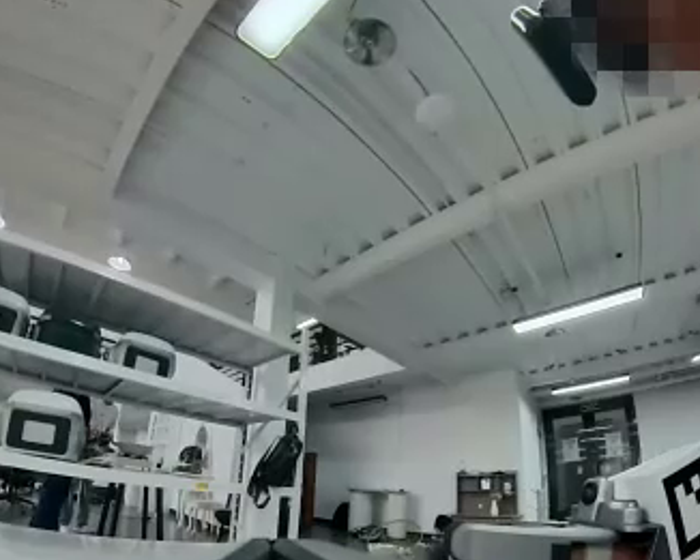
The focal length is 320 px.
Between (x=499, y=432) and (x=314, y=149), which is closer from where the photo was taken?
(x=314, y=149)

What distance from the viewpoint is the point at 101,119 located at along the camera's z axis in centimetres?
166.9

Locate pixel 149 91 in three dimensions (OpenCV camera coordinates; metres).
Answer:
(-0.936, -1.042, 1.449)

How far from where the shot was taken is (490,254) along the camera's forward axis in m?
2.973

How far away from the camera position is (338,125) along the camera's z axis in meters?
2.015

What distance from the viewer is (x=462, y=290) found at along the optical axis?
345.7 centimetres

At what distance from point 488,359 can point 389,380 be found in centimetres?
166.9

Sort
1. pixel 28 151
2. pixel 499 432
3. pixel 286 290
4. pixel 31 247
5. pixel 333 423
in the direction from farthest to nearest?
pixel 333 423
pixel 499 432
pixel 286 290
pixel 28 151
pixel 31 247

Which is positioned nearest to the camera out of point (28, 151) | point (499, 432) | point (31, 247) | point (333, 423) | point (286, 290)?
point (31, 247)

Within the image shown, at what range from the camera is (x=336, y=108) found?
75.61 inches

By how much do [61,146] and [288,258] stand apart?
2029 mm

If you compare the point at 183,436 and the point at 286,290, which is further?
the point at 183,436

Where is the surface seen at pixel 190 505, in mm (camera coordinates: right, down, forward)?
(-2054, 2938, 3209)

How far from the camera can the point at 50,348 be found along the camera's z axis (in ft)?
2.913

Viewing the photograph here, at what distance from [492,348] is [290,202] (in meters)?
3.378

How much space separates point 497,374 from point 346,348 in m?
2.540

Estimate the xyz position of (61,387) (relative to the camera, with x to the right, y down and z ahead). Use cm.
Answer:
(-153.7, 48.5, 123.4)

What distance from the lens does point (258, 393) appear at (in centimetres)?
217.6

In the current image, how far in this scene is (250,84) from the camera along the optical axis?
68.61 inches

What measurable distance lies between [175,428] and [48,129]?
5113 mm

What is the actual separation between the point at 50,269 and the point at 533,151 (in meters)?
2.848

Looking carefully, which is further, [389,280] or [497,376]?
[497,376]

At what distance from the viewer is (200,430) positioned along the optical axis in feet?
14.057
